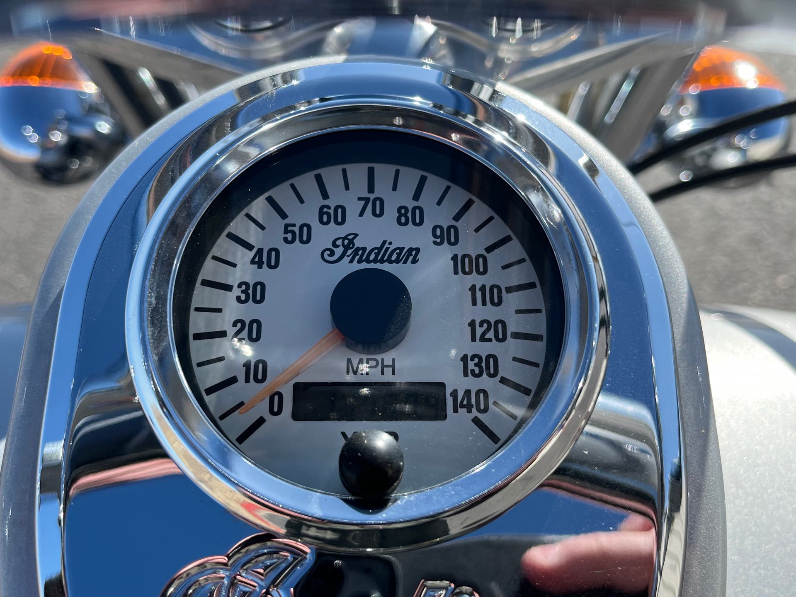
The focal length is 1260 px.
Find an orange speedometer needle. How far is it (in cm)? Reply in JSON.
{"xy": [296, 368], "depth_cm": 33.4}
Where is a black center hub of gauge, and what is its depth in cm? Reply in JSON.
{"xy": [371, 309], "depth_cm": 33.2}
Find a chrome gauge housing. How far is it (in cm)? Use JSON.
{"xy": [306, 126], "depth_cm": 34.0}
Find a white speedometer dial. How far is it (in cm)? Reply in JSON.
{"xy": [369, 314], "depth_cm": 33.2}
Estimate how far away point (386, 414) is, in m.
0.329
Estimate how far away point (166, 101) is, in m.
0.486
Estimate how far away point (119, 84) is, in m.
0.463
